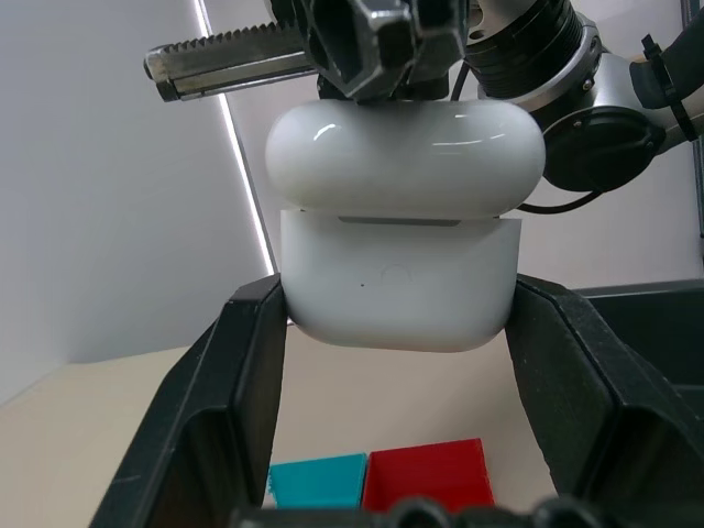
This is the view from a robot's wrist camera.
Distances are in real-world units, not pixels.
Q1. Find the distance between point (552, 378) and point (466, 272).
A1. Somewhere around 0.9 in.

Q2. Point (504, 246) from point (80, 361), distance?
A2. roughly 33.6 in

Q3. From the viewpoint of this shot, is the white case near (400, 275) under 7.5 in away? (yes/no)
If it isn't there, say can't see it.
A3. Yes.

